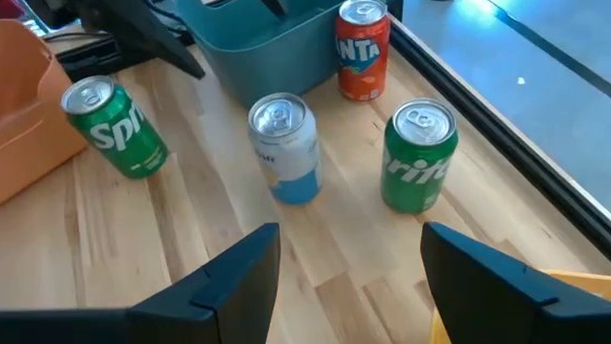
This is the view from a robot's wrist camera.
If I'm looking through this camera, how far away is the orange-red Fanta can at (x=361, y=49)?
about 412 millimetres

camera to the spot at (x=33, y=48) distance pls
about 501 millimetres

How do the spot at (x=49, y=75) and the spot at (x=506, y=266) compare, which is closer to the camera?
the spot at (x=506, y=266)

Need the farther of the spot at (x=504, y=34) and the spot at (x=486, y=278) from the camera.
the spot at (x=504, y=34)

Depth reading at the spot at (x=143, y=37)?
about 227 millimetres

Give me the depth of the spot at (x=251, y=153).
about 466 millimetres

